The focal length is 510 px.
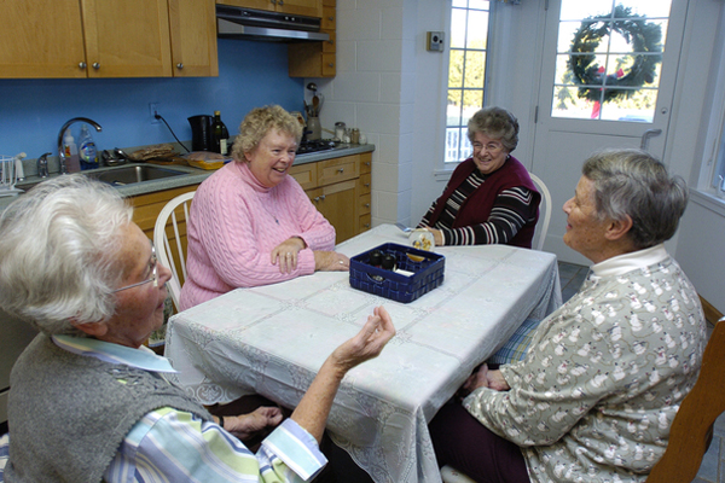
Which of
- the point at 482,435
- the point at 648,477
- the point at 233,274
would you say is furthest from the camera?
the point at 233,274

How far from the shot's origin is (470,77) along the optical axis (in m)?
3.98

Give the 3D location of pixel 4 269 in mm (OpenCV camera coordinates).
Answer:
(-549, 44, 785)

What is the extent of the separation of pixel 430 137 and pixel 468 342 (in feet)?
9.28

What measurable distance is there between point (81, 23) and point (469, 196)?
6.48 ft

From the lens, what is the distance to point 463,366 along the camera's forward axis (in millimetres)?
1211

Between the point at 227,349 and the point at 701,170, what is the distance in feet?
11.0

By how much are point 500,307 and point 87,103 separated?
2.52 meters

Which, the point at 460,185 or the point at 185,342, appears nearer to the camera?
the point at 185,342

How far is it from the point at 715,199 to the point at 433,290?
249 cm

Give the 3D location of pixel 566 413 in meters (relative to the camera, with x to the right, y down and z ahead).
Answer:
(0.43, 0.36, 1.08)

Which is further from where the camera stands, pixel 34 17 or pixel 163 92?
pixel 163 92

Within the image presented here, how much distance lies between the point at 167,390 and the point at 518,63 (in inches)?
152

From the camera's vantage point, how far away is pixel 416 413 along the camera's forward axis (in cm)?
104

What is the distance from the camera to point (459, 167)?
254 cm

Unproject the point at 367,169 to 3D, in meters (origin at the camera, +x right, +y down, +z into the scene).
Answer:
(0.04, -0.54, 3.86)

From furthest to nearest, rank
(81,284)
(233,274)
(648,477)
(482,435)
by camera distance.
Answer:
(233,274), (482,435), (648,477), (81,284)

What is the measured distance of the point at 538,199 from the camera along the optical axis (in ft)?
7.43

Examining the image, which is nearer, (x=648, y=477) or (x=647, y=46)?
(x=648, y=477)

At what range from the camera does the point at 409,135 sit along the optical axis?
3.76 metres

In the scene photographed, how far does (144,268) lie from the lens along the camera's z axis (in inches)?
35.3

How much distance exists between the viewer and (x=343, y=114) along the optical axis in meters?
3.95

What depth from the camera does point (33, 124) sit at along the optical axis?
8.61ft
